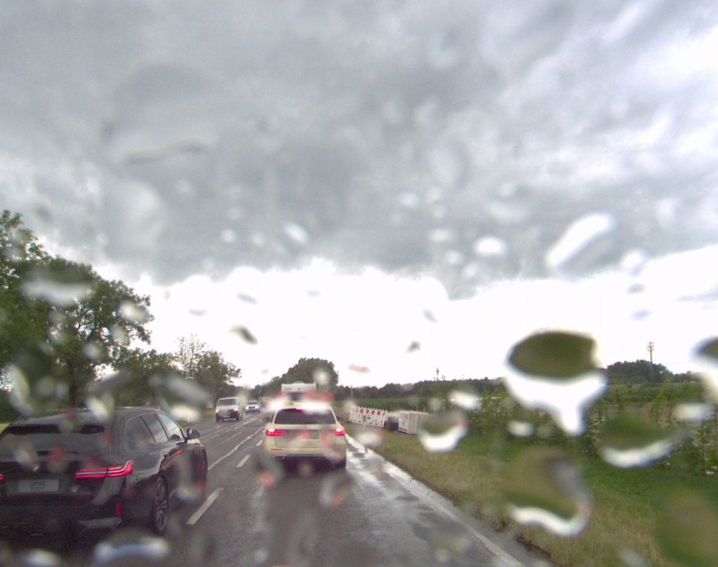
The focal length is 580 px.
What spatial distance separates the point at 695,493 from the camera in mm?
9856

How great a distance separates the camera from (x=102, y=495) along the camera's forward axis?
461 centimetres

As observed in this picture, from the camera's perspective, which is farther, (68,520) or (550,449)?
(550,449)

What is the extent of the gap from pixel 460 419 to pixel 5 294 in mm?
24703

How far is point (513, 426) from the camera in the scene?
772 inches

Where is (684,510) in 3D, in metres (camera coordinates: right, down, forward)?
(4.87, 3.41, 8.93)

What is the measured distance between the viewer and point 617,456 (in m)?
13.6

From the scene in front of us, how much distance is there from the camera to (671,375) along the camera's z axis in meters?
12.2

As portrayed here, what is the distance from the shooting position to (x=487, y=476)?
10.6 m

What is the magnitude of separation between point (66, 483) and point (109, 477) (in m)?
0.36

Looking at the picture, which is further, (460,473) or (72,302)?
(72,302)

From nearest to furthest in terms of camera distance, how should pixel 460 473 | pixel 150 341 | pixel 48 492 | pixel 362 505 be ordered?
pixel 48 492 → pixel 362 505 → pixel 460 473 → pixel 150 341

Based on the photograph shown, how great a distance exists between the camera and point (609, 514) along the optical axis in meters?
8.05

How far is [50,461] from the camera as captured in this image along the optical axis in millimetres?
4587

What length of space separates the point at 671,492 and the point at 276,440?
23.3 ft

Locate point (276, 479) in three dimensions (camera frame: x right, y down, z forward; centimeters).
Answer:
(-164, 380, 1085)

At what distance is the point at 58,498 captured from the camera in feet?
14.7

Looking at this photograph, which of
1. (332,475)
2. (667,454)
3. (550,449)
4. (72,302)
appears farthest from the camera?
(72,302)

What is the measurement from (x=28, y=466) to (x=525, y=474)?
10.2 metres

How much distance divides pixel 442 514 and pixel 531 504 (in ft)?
3.75

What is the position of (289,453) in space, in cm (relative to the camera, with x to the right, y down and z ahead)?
(-143, 337, 1122)

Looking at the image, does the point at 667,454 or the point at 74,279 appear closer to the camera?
the point at 667,454

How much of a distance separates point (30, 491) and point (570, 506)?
260 inches
